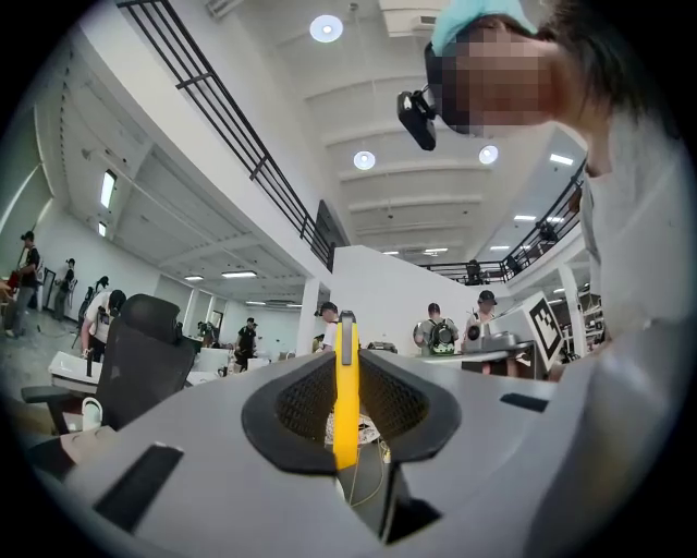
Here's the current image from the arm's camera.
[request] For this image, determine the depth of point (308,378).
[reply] 0.08 m
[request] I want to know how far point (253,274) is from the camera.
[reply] 3.17 m
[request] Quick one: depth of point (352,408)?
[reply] 0.09 m
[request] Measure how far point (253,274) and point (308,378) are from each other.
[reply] 3.66 m
